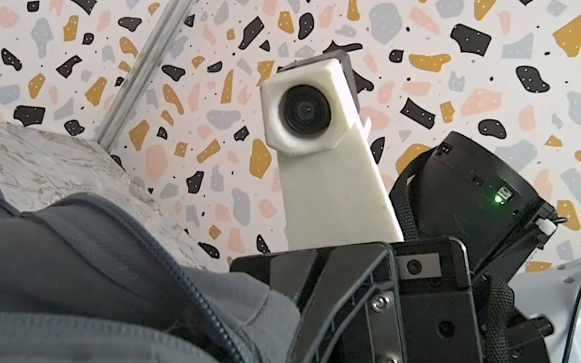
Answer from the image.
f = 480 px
Give me the difference in range between pixel (93, 117) and pixel (565, 158), the first being farther. (Unit: m) Roughly is fine. Reply in plain English. The gap is 0.15 metres.
Can you see whether pixel (328, 326) or pixel (577, 24) is farther from the camera? Reply in plain English. Pixel (577, 24) lies farther out.
Of pixel (305, 209) and pixel (321, 304), which one is farther from the camera? Reply in plain English. Pixel (305, 209) is farther.
Work out how far pixel (97, 172) is from the camera's viewpoint. (Unit: m) Roughly is fine. Reply in plain English. 0.74 metres or so.
